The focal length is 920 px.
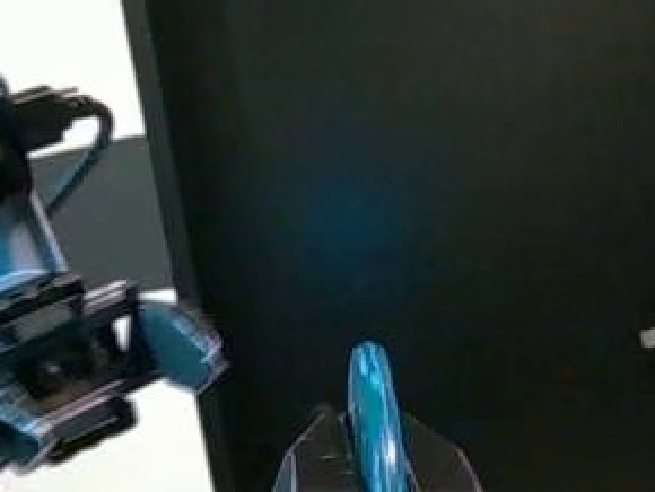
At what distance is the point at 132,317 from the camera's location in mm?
328

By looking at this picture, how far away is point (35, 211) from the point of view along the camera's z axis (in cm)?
32.7

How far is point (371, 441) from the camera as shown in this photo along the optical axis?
8.6 cm

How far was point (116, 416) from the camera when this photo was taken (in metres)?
0.324

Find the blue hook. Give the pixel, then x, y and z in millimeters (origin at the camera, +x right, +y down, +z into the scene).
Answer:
(373, 443), at (4, 19, 85)

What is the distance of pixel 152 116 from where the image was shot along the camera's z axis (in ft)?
3.876

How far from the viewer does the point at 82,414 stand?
31.5cm
